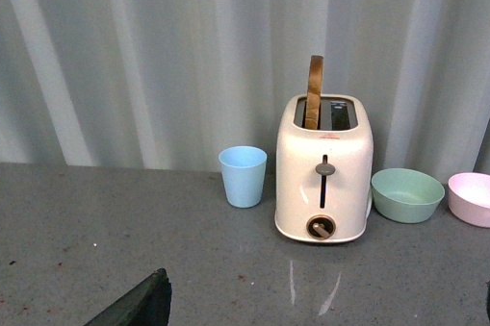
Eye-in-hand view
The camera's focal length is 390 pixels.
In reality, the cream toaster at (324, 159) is 12.3 centimetres wide.
